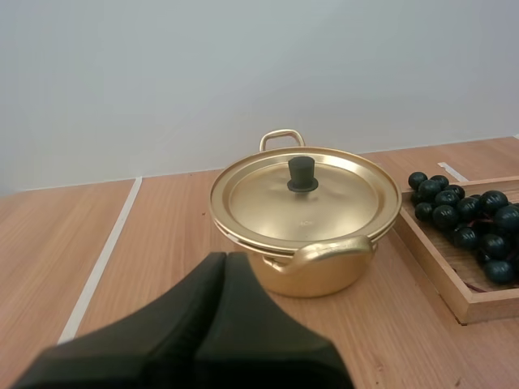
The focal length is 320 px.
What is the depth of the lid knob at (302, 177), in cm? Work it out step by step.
Physical span: about 3.0 cm
Opposite edges: (302, 156), (302, 191)
Apparent span = 191 - 156 = 35 px
Distance from the camera = focal length * physical span / apparent span = 320 * 3.0 / 35 = 27.4 cm
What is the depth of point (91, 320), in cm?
27.1
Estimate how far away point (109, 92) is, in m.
0.417
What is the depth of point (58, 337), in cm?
25.9
